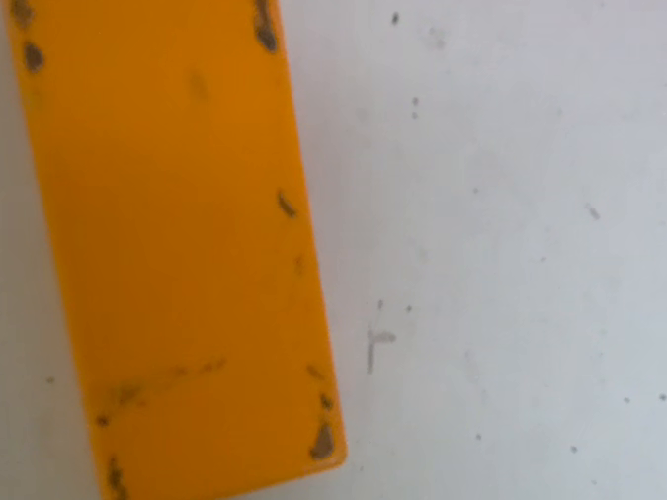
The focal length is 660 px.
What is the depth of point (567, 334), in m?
0.103
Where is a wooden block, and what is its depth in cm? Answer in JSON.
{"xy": [144, 33], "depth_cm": 7.0}
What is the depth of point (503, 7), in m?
0.096
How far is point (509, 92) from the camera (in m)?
0.097
